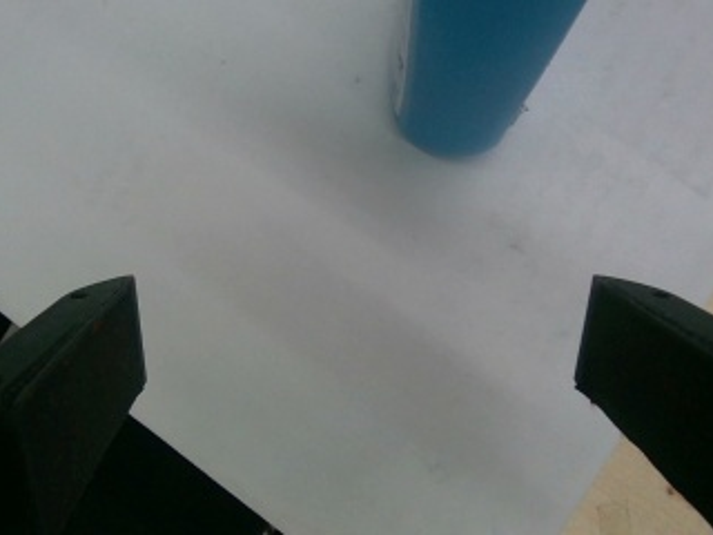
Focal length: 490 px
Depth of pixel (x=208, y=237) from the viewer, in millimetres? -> Looks like 196 mm.
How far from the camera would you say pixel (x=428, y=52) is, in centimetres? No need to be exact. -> 13 cm from the camera.
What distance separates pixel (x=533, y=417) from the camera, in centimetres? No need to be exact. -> Looks like 18 cm.
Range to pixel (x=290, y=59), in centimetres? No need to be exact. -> About 20 cm from the camera.
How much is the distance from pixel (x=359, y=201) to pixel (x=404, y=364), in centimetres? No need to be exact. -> 7 cm or so.
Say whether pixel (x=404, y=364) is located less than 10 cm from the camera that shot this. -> no
